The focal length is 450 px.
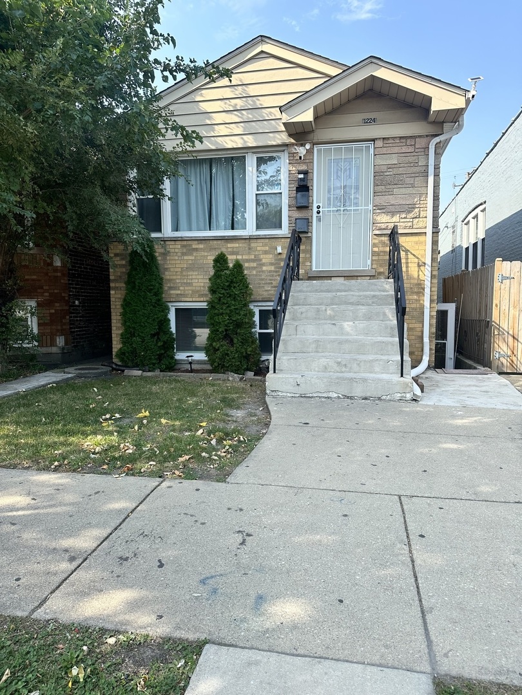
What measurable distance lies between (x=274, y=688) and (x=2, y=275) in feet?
26.4

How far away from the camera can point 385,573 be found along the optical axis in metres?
2.31

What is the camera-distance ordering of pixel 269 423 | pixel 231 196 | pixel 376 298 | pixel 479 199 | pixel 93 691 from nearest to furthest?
pixel 93 691 → pixel 269 423 → pixel 376 298 → pixel 231 196 → pixel 479 199

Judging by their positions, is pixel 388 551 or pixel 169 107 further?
pixel 169 107

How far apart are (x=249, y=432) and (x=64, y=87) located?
435 cm

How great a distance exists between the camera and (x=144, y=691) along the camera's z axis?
1.66 m

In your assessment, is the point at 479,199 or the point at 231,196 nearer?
the point at 231,196

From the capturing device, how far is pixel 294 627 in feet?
6.40

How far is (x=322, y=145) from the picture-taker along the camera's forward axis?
26.5 feet

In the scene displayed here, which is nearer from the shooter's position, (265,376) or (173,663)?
(173,663)

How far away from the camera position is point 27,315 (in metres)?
8.53

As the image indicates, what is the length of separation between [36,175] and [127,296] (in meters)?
2.54

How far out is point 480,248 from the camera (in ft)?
50.6

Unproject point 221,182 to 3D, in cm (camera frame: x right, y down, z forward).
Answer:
(-76, -317, 862)

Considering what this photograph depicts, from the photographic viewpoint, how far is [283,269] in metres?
6.73

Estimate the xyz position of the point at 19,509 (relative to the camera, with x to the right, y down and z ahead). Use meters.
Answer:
(-1.64, 1.10, 3.05)

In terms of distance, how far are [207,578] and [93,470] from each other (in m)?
1.85

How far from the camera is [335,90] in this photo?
7.22 m

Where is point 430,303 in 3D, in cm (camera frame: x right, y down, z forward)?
(292, -76, 773)

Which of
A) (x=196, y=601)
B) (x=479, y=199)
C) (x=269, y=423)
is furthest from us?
(x=479, y=199)

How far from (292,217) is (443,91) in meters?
2.99

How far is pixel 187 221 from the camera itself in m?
8.77

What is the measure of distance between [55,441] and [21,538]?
1.79m
